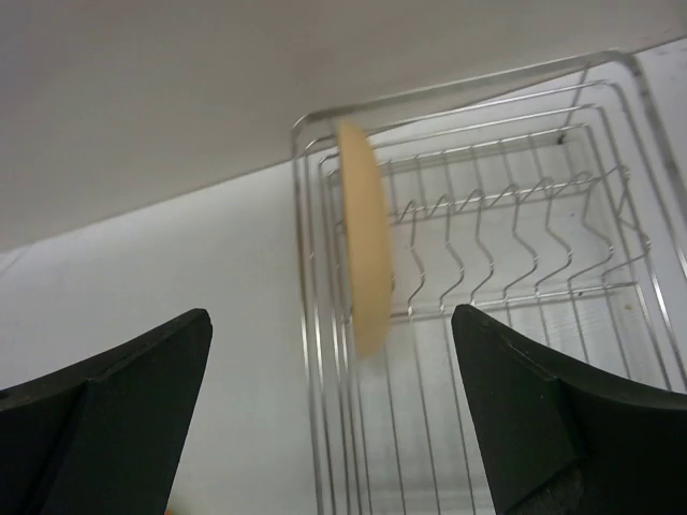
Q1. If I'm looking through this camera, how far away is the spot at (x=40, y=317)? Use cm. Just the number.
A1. 55

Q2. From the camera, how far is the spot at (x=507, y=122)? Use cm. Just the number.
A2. 48

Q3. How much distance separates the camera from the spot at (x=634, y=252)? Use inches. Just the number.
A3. 16

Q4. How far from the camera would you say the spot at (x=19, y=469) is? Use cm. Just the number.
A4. 6

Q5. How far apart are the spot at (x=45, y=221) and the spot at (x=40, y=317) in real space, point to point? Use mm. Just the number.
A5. 125

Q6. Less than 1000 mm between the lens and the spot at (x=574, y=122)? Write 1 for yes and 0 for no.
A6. 1

